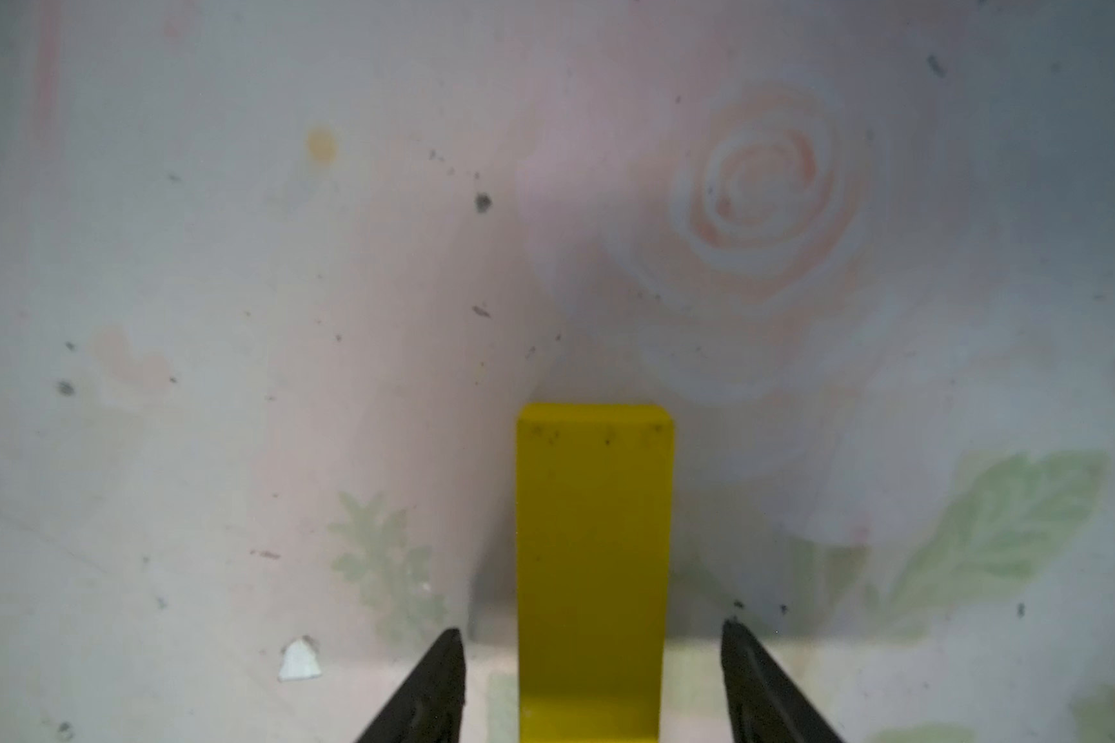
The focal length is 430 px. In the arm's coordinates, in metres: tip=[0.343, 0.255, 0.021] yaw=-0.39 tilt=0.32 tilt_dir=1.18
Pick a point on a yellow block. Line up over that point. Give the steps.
Yellow block: pixel (594, 504)
Where the gripper would land: (581, 640)
Offset right in the image ≈ 0.003 m
Offset up in the image ≈ 0.033 m
Image right, in the arm's axes = (cos(yaw), sin(yaw)) = (cos(-0.39), sin(-0.39)) = (0.925, -0.380)
Image up, in the arm's axes = (-sin(yaw), cos(yaw)) = (0.380, 0.925)
Move = offset right × image right + offset up × image up = 0.003 × (0.925, -0.380) + 0.033 × (0.380, 0.925) = (0.015, 0.029) m
Target = tip + move = (0.343, 0.255) + (0.015, 0.029) = (0.358, 0.284) m
Distance to move = √(0.015² + 0.029²) = 0.033 m
Lined up before moving (within 0.02 m)? 0.033 ≥ 0.02, so no
